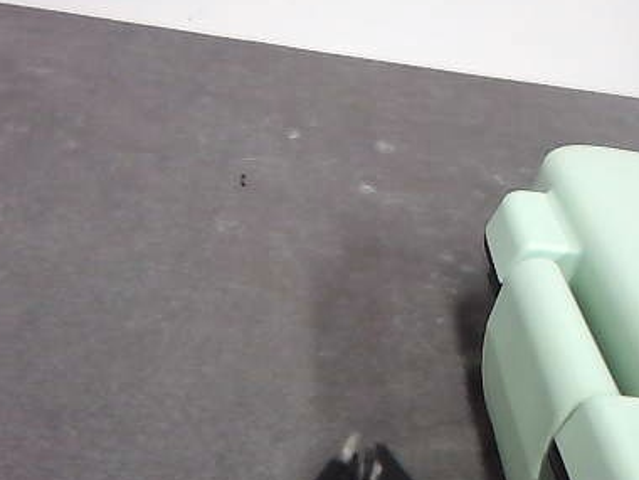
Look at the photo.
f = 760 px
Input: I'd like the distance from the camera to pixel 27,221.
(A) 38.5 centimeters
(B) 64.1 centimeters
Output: A
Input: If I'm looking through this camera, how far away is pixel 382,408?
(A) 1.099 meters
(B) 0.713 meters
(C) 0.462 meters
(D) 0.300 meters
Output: D
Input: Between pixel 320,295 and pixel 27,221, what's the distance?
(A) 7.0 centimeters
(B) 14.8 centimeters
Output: B
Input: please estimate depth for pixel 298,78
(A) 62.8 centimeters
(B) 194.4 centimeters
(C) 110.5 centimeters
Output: A
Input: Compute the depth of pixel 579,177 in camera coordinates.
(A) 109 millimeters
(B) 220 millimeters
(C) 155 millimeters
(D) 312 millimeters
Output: D
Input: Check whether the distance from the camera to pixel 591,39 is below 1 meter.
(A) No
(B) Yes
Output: B
